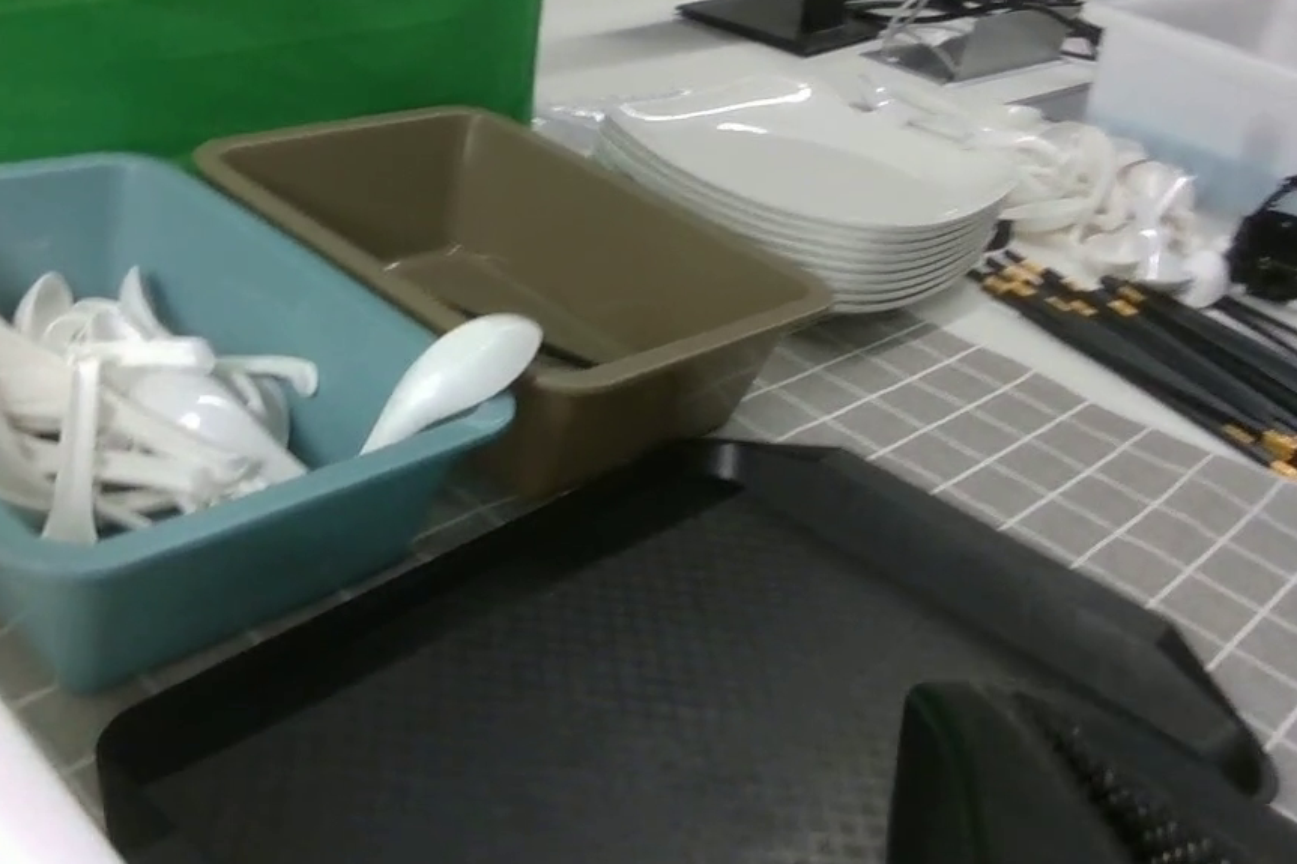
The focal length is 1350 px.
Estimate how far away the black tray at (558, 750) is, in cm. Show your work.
Real size ≈ 42.7 cm
Edges: (148, 701), (1215, 688)
Size in pixels = √((1215 − 148)² + (701 − 688)²) = 1067 px
Distance = focal length × real size ÷ size in pixels = 1350 × 42.7 ÷ 1067 = 54.0 cm
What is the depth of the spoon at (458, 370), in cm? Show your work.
Real size ≈ 7.7 cm
Edges: (379, 416), (537, 326)
Size in pixels = √((537 − 379)² + (416 − 326)²) = 182 px
Distance = focal length × real size ÷ size in pixels = 1350 × 7.7 ÷ 182 = 57.1 cm
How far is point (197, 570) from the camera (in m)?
0.480
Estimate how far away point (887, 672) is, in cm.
57.9
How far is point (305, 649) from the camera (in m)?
0.538
